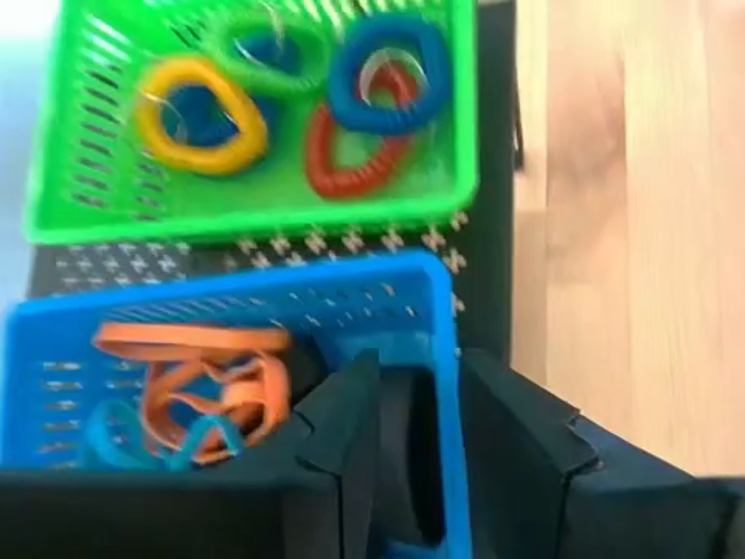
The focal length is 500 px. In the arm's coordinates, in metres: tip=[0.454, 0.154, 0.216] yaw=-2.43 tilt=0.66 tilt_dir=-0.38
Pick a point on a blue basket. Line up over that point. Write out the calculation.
Blue basket: at (371, 302)
Going straight down, the gripper lands at: (507, 389)
Gap right in the picture ~ -0.027 m
Gap up in the picture ~ 0.025 m
Picture right, in the arm's axes = (cos(yaw), sin(yaw)) = (cos(-2.43), sin(-2.43)) = (-0.757, -0.653)
Picture up, in the arm's axes = (-sin(yaw), cos(yaw)) = (0.653, -0.757)
Move = gap right * picture right + gap up * picture up = -0.027 * (-0.757, -0.653) + 0.025 * (0.653, -0.757) = (0.037, -0.001) m
New position = tip + move = (0.454, 0.154) + (0.037, -0.001) = (0.491, 0.153) m
Distance to move = sqrt(0.037**2 + (-0.001)**2) = 0.037 m
Already lined up (within 0.02 m)? 0.037 >= 0.02, so no
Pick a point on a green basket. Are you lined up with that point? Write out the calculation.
Green basket: at (106, 196)
Going straight down, the gripper lands at: (507, 389)
Gap right in the picture ~ -0.128 m
Gap up in the picture ~ 0.069 m
Picture right, in the arm's axes = (cos(yaw), sin(yaw)) = (cos(-2.43), sin(-2.43)) = (-0.757, -0.653)
Picture up, in the arm's axes = (-sin(yaw), cos(yaw)) = (0.653, -0.757)
Move = gap right * picture right + gap up * picture up = -0.128 * (-0.757, -0.653) + 0.069 * (0.653, -0.757) = (0.142, 0.031) m
New position = tip + move = (0.454, 0.154) + (0.142, 0.031) = (0.596, 0.185) m
Distance to move = sqrt(0.142**2 + 0.031**2) = 0.145 m
Lined up (within 0.02 m)? 0.145 >= 0.02, so no
